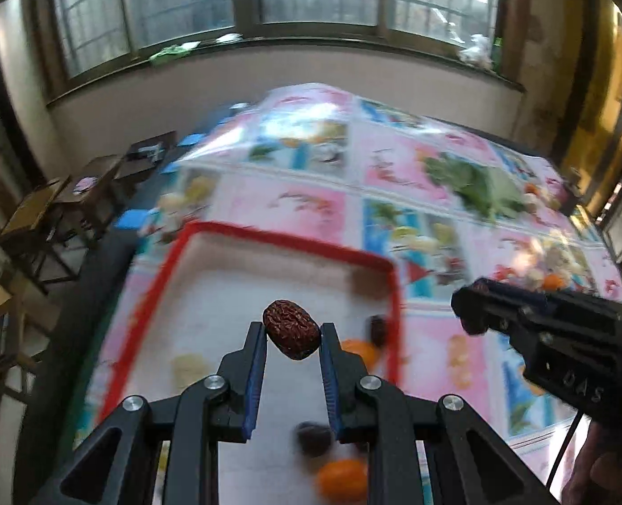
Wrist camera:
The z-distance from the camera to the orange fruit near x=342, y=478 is 123 mm.
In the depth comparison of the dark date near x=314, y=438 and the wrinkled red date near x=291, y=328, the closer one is the wrinkled red date.
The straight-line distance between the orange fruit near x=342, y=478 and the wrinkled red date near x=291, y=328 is 110 mm.
